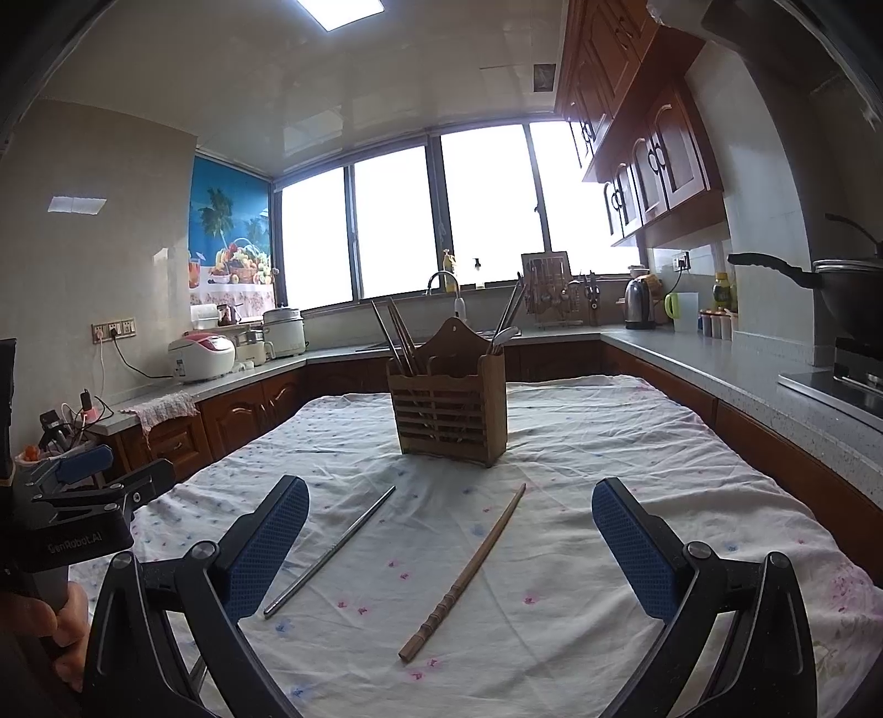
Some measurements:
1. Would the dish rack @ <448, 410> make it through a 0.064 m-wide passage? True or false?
false
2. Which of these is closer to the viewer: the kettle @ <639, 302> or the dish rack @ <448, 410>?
the dish rack
